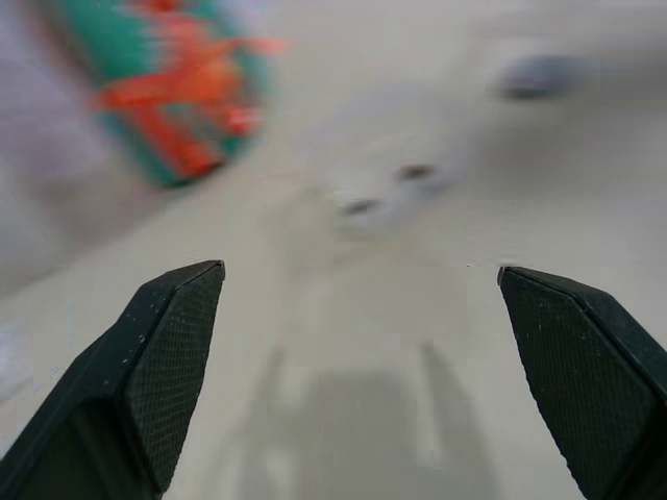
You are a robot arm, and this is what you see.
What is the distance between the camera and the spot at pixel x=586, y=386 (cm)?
About 6.9 cm from the camera.
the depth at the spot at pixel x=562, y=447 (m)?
0.075 m or so.
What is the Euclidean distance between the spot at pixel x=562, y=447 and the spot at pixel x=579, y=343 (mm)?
About 21 mm, straight-line.
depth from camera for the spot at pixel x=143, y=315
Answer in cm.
6.9 cm.
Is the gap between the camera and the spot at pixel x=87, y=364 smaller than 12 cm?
yep
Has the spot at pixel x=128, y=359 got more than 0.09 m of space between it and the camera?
nope
